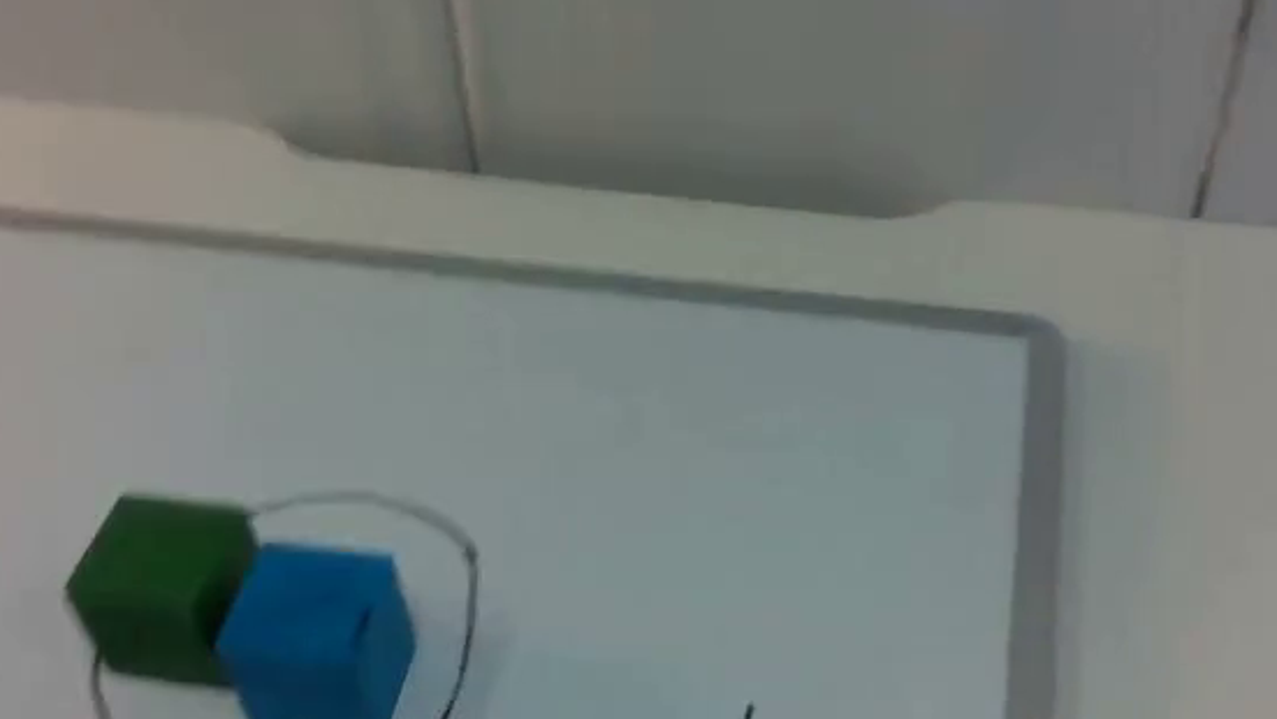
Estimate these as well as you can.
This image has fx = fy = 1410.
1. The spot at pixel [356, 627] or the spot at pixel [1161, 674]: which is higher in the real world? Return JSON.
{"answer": "spot at pixel [356, 627]"}
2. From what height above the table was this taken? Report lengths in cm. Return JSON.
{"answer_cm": 39.9}
